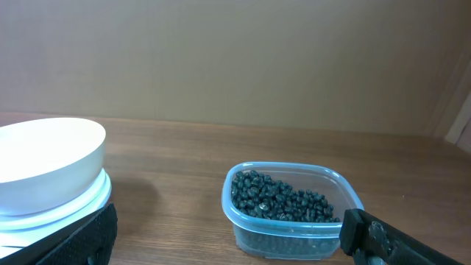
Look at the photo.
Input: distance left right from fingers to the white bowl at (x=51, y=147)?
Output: 28.4 cm left
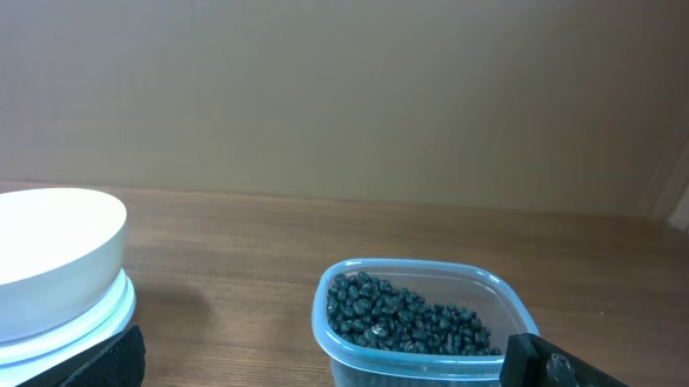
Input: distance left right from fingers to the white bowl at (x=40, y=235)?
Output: 28.4 cm left
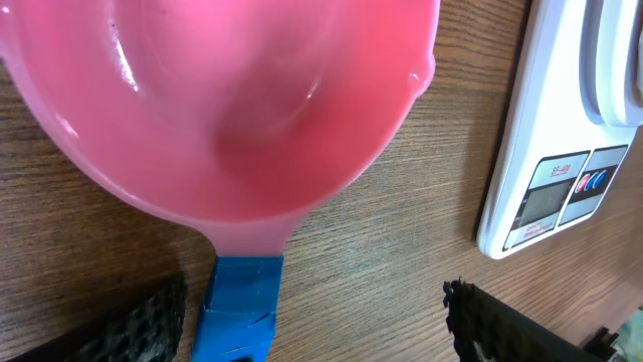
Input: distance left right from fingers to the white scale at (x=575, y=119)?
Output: 13.1 cm right
